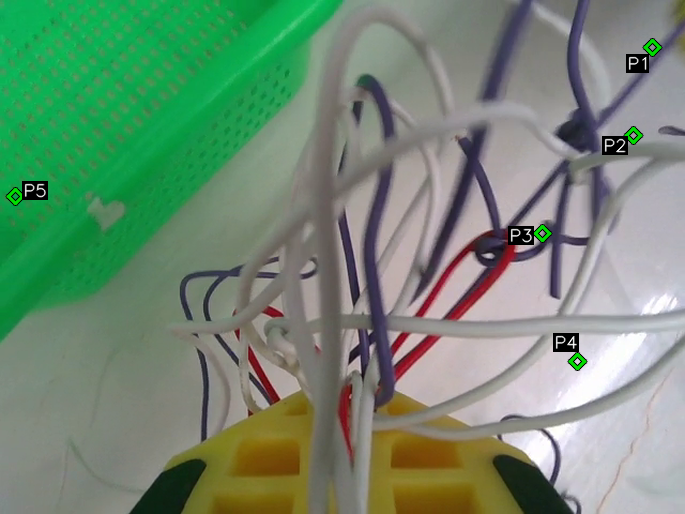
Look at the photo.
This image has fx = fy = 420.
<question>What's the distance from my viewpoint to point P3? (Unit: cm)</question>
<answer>~20.7 cm</answer>
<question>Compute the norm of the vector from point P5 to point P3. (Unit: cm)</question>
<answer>~27.7 cm</answer>
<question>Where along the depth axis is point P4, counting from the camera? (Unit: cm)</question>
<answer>~19.8 cm</answer>
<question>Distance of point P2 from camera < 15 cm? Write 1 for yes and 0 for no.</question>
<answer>0</answer>
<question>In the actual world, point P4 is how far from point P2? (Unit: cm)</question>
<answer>~11.9 cm</answer>
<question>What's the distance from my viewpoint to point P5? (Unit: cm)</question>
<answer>~22.5 cm</answer>
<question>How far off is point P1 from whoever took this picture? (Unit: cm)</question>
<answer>~22.0 cm</answer>
